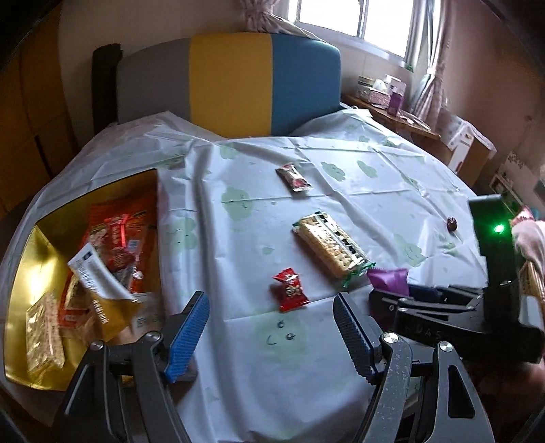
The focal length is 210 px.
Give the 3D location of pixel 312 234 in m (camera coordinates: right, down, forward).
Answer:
(0.049, -0.004, 0.243)

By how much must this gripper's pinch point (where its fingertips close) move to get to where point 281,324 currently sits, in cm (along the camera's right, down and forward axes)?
(1.0, 4.5, 5.3)

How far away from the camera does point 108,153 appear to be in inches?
15.64

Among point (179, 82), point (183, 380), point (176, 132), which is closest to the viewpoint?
point (183, 380)

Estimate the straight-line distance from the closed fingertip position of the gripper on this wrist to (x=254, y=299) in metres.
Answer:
0.07

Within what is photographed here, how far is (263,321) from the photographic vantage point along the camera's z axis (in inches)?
7.22

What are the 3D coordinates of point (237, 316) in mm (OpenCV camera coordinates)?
(-31, 73, 185)

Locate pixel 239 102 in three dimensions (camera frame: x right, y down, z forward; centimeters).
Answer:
(-13.9, -60.5, 79.0)

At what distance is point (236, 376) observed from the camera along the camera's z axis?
0.487ft

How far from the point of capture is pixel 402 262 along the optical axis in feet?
0.81

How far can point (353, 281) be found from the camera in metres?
0.22

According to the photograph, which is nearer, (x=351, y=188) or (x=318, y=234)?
(x=318, y=234)

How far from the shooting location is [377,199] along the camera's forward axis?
0.34 metres

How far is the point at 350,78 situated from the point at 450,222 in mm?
1271

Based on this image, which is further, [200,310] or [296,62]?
[296,62]

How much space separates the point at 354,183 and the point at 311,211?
5.41 inches

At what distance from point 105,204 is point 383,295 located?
0.39m

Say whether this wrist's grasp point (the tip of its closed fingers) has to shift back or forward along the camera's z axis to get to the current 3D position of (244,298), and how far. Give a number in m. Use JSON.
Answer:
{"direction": "forward", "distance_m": 0.067}

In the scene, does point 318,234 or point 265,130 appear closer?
point 318,234

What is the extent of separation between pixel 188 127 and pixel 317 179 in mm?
627

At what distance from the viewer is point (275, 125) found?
0.89 meters

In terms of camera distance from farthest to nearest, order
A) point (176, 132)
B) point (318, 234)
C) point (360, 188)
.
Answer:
point (176, 132)
point (360, 188)
point (318, 234)

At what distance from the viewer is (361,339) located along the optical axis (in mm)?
73

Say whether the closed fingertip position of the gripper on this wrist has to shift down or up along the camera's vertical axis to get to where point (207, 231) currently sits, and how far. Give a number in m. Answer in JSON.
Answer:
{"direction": "up", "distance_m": 0.043}

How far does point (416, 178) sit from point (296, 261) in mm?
438

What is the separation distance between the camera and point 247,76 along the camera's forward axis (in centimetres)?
71.9

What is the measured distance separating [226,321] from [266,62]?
1.00 m
